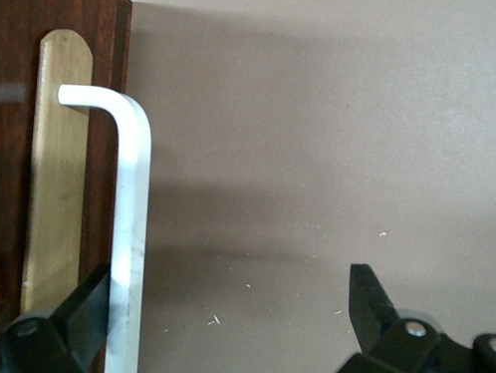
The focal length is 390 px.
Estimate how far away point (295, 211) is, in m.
0.27
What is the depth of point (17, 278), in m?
0.13
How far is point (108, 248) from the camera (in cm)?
19.1
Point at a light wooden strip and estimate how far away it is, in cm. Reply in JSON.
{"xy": [61, 128], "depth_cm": 15.1}
